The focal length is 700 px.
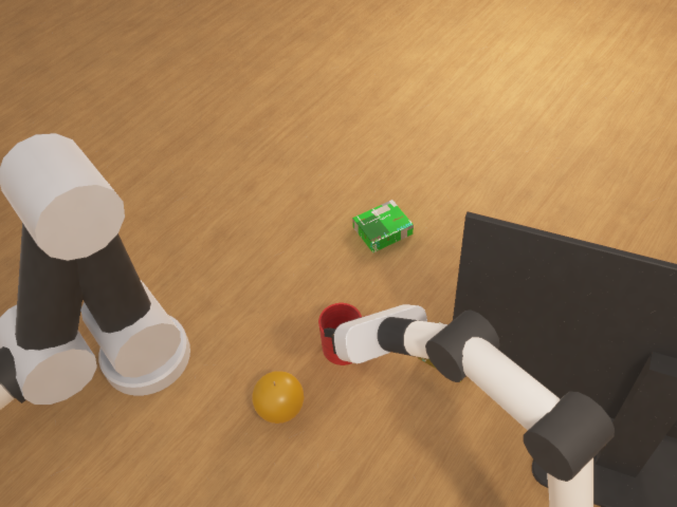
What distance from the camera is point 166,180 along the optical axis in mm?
1430

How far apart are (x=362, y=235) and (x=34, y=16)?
3.857ft

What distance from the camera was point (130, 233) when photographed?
1.343m

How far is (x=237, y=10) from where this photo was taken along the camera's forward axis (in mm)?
1813

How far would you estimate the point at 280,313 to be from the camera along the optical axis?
120.7cm

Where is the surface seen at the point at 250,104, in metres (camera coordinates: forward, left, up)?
(1.569, 0.197, 0.335)

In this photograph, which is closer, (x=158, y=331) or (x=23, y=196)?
(x=23, y=196)

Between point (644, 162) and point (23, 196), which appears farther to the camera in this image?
point (644, 162)

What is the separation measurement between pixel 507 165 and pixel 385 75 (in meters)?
0.385

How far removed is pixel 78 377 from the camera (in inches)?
41.03

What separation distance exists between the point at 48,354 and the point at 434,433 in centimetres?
56.9

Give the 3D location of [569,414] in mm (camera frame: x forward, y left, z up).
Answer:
(590, -194, -136)

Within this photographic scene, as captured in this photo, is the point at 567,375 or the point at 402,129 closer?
the point at 567,375

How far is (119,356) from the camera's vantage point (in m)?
1.023

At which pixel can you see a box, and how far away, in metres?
(383, 226), 1.279 metres

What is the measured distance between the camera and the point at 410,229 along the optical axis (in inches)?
50.66

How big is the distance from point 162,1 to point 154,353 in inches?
45.40

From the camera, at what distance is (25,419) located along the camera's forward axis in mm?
1107
